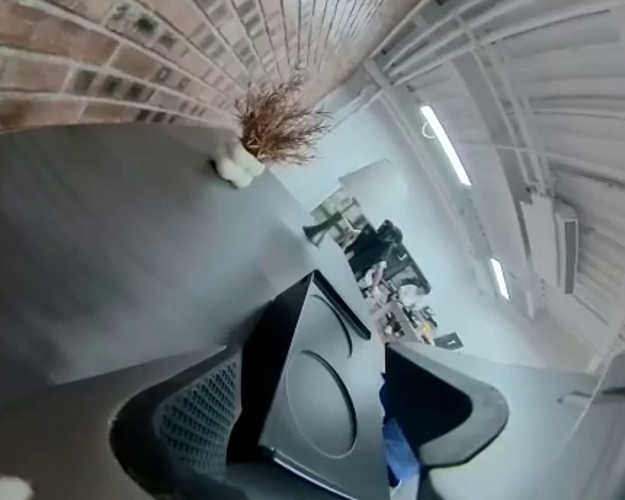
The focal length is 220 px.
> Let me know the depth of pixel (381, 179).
roughly 63.1 cm
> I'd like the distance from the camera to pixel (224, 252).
roughly 29.7 cm
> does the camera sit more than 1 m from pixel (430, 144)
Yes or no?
yes
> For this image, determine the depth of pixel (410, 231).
roughly 392.0 cm
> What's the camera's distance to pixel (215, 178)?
roughly 41.4 cm
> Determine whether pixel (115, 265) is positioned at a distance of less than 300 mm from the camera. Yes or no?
yes
